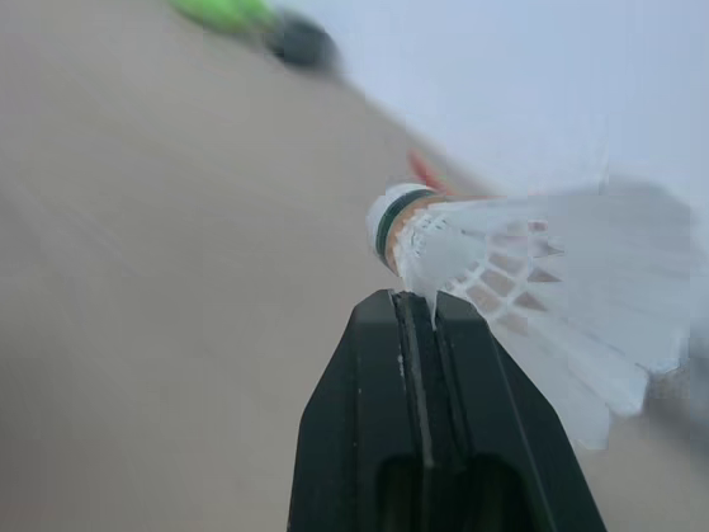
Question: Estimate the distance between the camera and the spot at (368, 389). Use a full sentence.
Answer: Seen from the camera, the spot at (368, 389) lies at a depth of 0.064 m.

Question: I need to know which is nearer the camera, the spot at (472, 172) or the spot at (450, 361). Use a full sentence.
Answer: Depth-wise, of the spot at (472, 172) and the spot at (450, 361), the nearer is the spot at (450, 361).

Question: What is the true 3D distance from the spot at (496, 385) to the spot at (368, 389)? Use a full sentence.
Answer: The distance of the spot at (496, 385) from the spot at (368, 389) is about 0.017 m.

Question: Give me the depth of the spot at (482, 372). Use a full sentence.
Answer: From where the picture was taken, the spot at (482, 372) is about 0.066 m away.

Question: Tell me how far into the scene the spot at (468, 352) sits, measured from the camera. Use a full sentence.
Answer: The distance from the camera to the spot at (468, 352) is 0.069 m.

